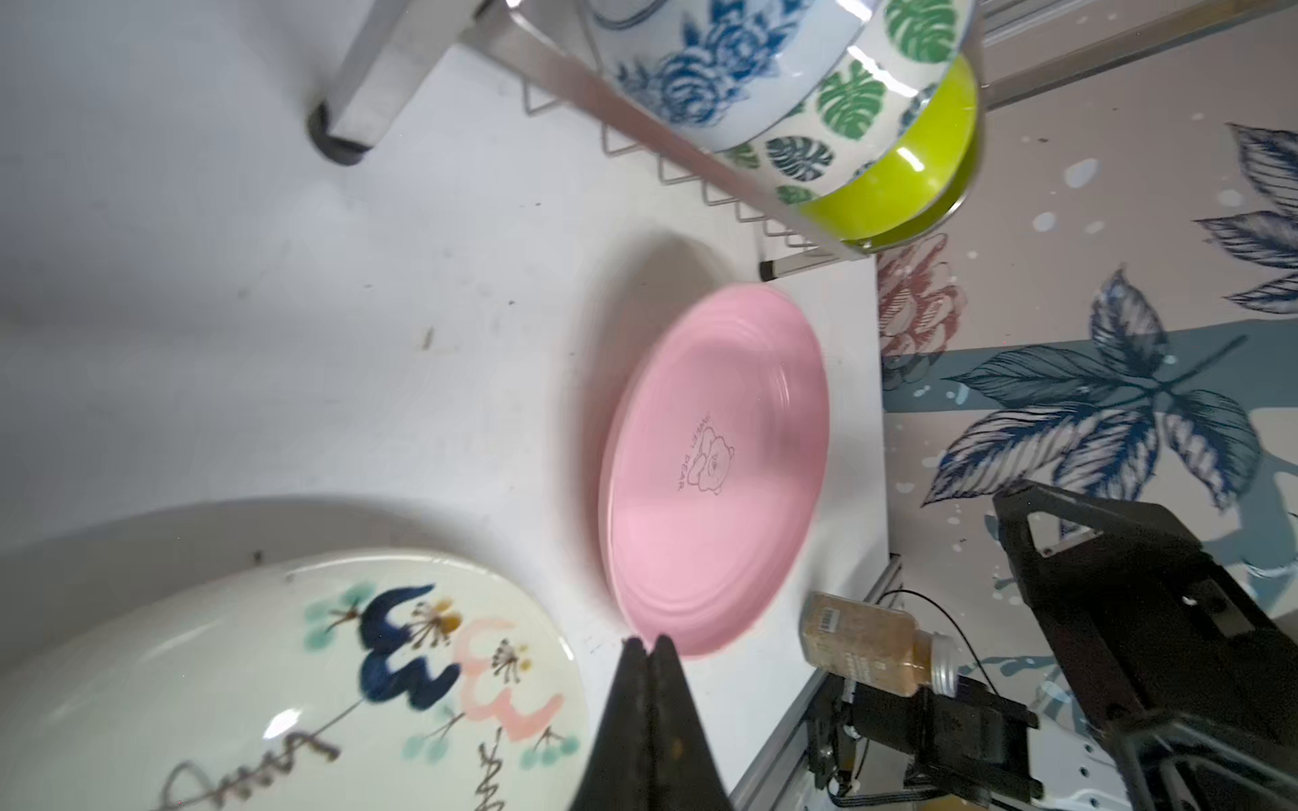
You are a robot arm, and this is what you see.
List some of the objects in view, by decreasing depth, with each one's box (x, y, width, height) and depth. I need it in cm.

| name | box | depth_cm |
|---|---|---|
| pink plate | [600, 285, 229, 371] | 29.8 |
| yellow-green bowl | [800, 55, 178, 186] | 25.1 |
| white floral plate | [725, 0, 247, 204] | 16.0 |
| white floral plate | [0, 550, 587, 261] | 14.4 |
| blue floral bowl | [585, 0, 295, 151] | 13.2 |

